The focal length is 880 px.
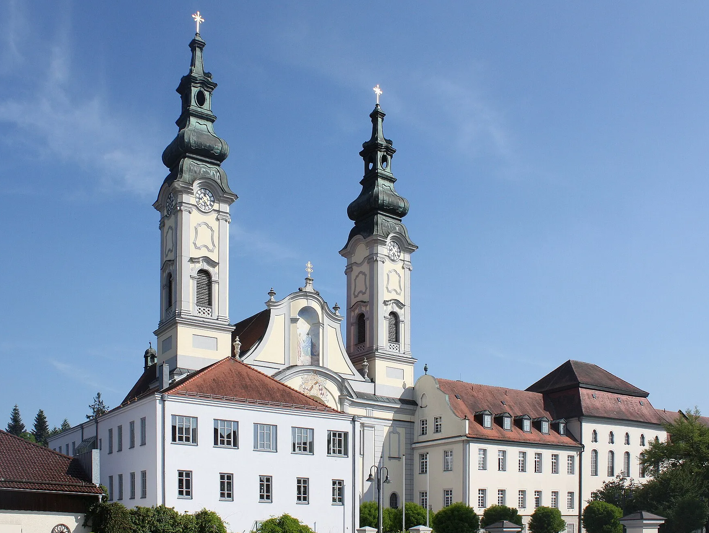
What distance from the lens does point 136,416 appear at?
37.5 metres

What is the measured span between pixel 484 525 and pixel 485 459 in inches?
214

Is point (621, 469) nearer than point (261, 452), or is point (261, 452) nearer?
point (261, 452)

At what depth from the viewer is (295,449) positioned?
126 feet

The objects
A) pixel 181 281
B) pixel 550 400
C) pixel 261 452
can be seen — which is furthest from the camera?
pixel 550 400

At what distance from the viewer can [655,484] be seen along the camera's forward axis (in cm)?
5089

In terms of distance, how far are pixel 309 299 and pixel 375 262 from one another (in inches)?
245

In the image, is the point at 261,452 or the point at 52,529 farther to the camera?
the point at 261,452

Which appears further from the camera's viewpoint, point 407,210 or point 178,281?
point 407,210

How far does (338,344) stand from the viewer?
181 feet

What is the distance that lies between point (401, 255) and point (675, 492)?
75.2 ft

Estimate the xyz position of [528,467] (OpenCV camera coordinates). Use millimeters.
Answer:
(10944, 12701, 55216)

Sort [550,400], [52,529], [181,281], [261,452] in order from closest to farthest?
[52,529] < [261,452] < [181,281] < [550,400]

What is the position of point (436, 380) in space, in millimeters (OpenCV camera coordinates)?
(5333, 7430, 56870)

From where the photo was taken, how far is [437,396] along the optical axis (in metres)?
56.2

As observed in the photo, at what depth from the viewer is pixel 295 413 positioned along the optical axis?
3855 cm

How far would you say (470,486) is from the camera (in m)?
51.8

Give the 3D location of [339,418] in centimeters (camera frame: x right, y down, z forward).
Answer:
(-67, 692, 3985)

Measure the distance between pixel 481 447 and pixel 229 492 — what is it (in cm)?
2130

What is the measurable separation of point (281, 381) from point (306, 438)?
383 inches

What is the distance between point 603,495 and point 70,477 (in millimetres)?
34716

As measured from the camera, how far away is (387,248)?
195 ft

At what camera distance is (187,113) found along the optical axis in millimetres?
54613
